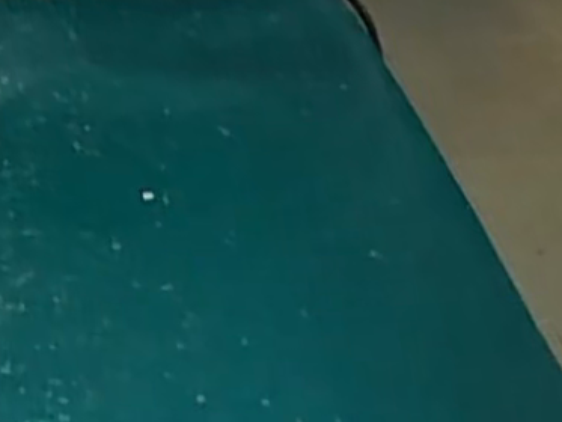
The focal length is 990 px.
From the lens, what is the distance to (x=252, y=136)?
1.369ft

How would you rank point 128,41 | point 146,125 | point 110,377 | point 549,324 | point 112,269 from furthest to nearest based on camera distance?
point 549,324
point 128,41
point 146,125
point 112,269
point 110,377

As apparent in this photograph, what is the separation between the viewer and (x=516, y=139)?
66.94 inches

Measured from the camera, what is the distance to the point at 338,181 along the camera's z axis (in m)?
0.40

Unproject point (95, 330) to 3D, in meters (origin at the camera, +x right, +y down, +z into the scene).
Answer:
(-0.061, 0.039, 0.321)

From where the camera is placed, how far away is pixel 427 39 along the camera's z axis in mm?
1699

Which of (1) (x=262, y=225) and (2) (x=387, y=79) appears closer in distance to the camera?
(1) (x=262, y=225)

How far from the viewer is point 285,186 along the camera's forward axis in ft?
1.30

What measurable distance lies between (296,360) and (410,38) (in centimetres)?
139.8

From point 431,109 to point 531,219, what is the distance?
9.52 inches

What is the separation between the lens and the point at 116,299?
33.5 centimetres

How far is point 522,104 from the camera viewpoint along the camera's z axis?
1723 millimetres

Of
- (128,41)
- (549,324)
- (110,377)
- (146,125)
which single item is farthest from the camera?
(549,324)

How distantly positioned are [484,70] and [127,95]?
54.86 inches

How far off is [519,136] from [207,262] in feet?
4.66

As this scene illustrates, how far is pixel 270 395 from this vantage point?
31.0 centimetres

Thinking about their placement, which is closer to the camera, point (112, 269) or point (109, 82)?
point (112, 269)

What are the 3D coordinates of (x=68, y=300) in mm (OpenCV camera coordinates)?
(-72, 30, 332)

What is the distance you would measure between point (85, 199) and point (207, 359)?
0.294 feet

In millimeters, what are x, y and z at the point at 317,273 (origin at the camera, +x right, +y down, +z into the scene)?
(13, 22, 356)

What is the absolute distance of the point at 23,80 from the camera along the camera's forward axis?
422 millimetres

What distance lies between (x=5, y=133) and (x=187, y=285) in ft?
0.36

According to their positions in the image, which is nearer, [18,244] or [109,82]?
[18,244]
